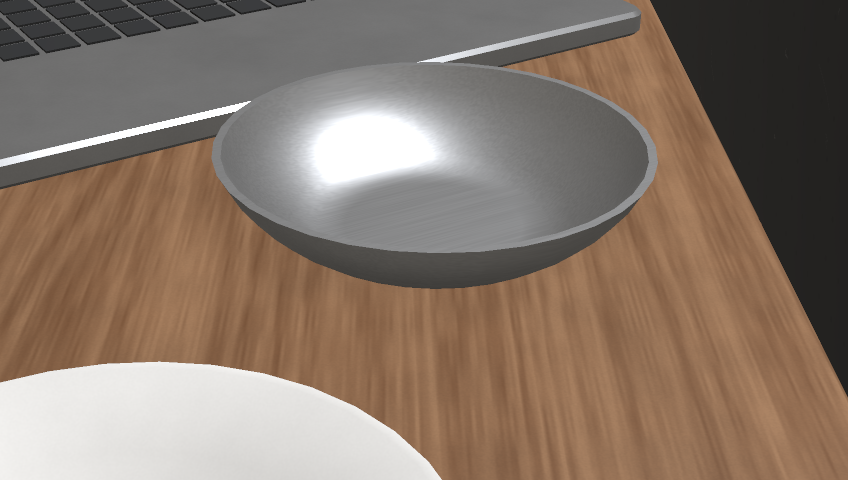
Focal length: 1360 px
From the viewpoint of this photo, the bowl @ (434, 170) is 51.6 cm away.
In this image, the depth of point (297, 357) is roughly 41.3 cm.
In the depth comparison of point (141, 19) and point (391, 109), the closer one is point (391, 109).
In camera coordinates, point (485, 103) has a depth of 52.5 cm.
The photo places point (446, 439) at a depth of 37.8 cm.
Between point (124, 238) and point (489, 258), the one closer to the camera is point (489, 258).
